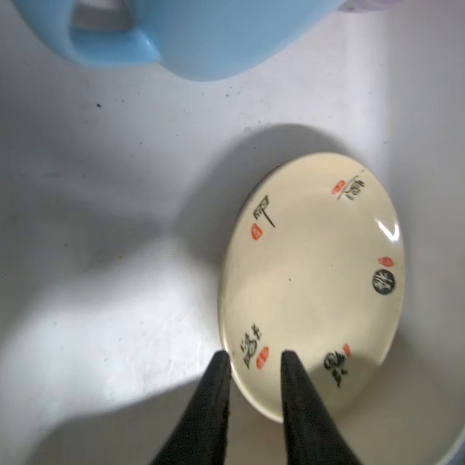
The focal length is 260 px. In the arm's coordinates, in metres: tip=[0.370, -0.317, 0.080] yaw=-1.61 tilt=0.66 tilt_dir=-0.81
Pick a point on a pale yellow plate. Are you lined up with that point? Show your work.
Pale yellow plate: pixel (313, 283)
Spot straight below the gripper: (200, 310)
Gap right in the image ~ 0.073 m
Gap up in the image ~ 0.009 m
Image right, in the arm's axes = (cos(yaw), sin(yaw)) = (cos(-1.61), sin(-1.61)) = (-0.039, -0.999)
Image up, in the arm's axes = (-sin(yaw), cos(yaw)) = (0.999, -0.039)
Move = gap right * image right + gap up * image up = 0.073 * (-0.039, -0.999) + 0.009 * (0.999, -0.039) = (0.006, -0.073) m
Target = tip + move = (0.370, -0.317) + (0.006, -0.073) = (0.376, -0.390) m
Distance to move = sqrt(0.006**2 + (-0.073)**2) = 0.073 m
Lined up (within 0.02 m)? 0.073 >= 0.02, so no
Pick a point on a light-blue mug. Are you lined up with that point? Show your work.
Light-blue mug: pixel (209, 39)
Spot straight below the gripper: (200, 310)
Gap right in the image ~ -0.013 m (as if seen from straight overhead; perspective puts the point's pixel right of the landing spot)
Gap up in the image ~ 0.112 m
Image right, in the arm's axes = (cos(yaw), sin(yaw)) = (cos(-1.61), sin(-1.61)) = (-0.039, -0.999)
Image up, in the arm's axes = (-sin(yaw), cos(yaw)) = (0.999, -0.039)
Move = gap right * image right + gap up * image up = -0.013 * (-0.039, -0.999) + 0.112 * (0.999, -0.039) = (0.112, 0.009) m
Target = tip + move = (0.370, -0.317) + (0.112, 0.009) = (0.482, -0.308) m
Distance to move = sqrt(0.112**2 + 0.009**2) = 0.112 m
Lined up (within 0.02 m)? 0.112 >= 0.02, so no
